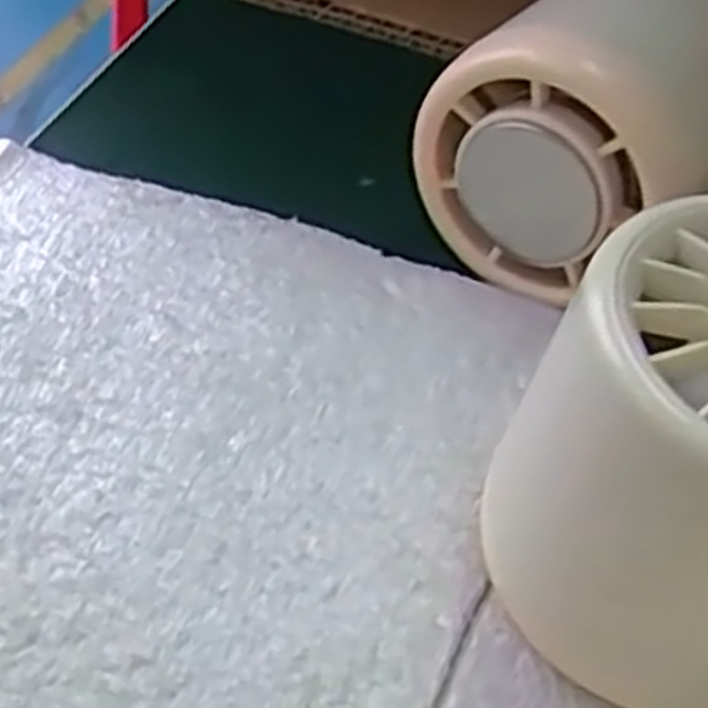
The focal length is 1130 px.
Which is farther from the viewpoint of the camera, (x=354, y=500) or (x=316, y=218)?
(x=316, y=218)

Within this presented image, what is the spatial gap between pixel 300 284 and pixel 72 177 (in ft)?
0.207

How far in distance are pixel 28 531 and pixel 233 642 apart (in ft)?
0.124

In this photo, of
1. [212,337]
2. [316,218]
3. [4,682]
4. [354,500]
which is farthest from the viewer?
[316,218]

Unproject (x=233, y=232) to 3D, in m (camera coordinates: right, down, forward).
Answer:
(-0.025, -0.025, 0.233)

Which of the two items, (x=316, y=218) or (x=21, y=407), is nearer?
(x=21, y=407)

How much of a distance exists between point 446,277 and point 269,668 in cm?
9.5

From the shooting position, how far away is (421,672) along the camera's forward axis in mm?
165

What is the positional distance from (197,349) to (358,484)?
4.2 cm

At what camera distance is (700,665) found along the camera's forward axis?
157 millimetres

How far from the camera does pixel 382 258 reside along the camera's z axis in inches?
9.06

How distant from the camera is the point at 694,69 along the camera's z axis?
21.5cm

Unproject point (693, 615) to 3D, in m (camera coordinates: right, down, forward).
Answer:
(0.045, 0.035, 0.153)

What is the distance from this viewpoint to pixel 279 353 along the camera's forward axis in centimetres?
20.4

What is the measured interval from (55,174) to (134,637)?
0.119 meters

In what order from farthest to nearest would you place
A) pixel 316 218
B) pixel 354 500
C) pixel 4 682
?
1. pixel 316 218
2. pixel 354 500
3. pixel 4 682

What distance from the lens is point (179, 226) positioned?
233mm

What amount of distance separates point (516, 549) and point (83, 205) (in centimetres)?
12.1

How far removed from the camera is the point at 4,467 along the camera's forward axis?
0.183 m

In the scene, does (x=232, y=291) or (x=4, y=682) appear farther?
(x=232, y=291)

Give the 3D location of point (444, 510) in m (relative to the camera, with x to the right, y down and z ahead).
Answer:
(0.015, 0.026, 0.184)

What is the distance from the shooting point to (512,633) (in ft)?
0.557

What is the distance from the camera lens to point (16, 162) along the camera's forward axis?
0.809 ft
